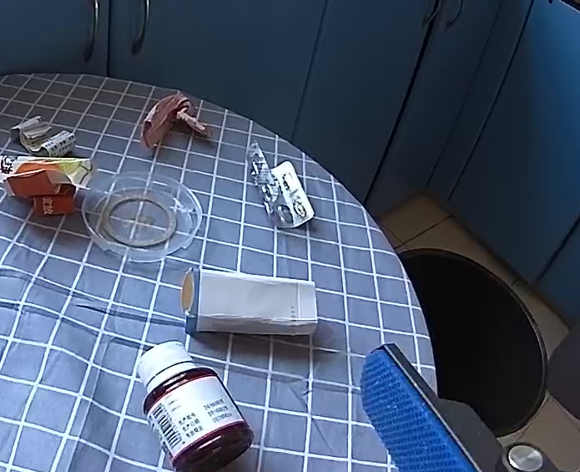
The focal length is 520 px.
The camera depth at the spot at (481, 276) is 551 millimetres.
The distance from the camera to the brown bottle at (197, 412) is 234 millimetres.
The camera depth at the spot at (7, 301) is 283 millimetres.
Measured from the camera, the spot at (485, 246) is 1493 millimetres away.
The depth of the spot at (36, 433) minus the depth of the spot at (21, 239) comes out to -89 millimetres.
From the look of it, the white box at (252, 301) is 312 millimetres from the camera.
